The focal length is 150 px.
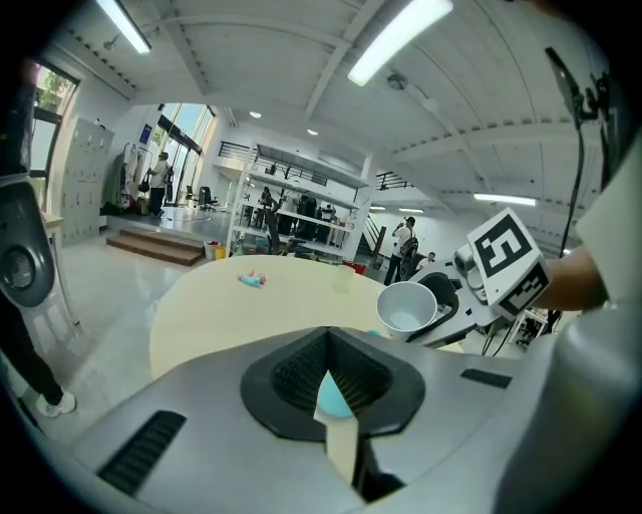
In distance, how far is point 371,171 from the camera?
2.70 metres

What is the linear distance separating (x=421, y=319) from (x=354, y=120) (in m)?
3.08

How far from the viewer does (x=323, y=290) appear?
0.60m

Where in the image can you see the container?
[334, 397]

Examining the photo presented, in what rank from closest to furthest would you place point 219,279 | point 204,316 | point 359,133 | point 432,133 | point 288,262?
point 204,316 → point 219,279 → point 288,262 → point 432,133 → point 359,133

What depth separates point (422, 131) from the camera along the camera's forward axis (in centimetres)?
170.8

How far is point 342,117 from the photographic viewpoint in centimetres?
207.2

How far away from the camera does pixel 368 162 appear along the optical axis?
8.873 ft

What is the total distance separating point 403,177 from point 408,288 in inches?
149.44

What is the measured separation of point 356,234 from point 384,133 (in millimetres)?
1941

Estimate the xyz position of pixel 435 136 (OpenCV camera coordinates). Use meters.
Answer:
(1.745, -1.869, 1.671)

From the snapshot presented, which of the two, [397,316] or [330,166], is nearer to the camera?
[397,316]

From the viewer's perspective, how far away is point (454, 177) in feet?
8.10

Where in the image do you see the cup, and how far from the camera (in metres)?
[405,306], 0.199 metres

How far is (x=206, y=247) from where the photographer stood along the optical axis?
6.702ft

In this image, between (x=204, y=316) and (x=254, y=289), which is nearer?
(x=204, y=316)

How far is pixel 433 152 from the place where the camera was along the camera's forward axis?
186.8 centimetres

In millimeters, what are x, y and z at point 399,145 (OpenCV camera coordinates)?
(1437, -2101, 2330)

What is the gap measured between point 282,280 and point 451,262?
0.54 metres
